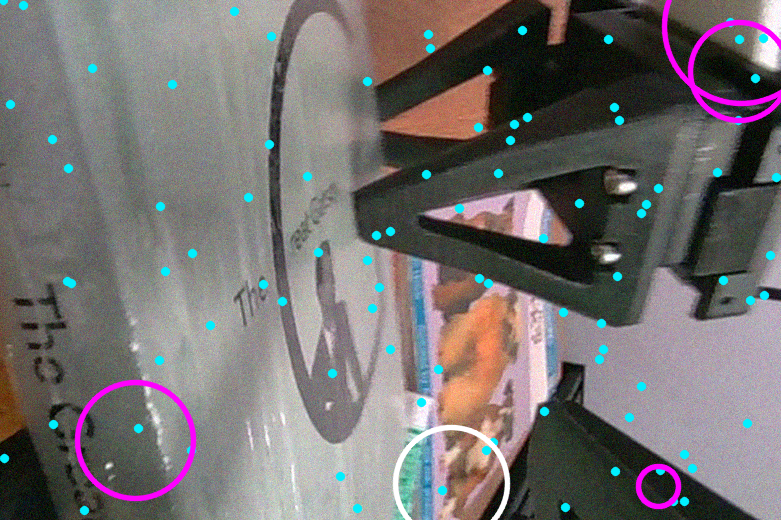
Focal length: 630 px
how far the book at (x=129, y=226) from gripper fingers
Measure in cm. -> 4.8 centimetres
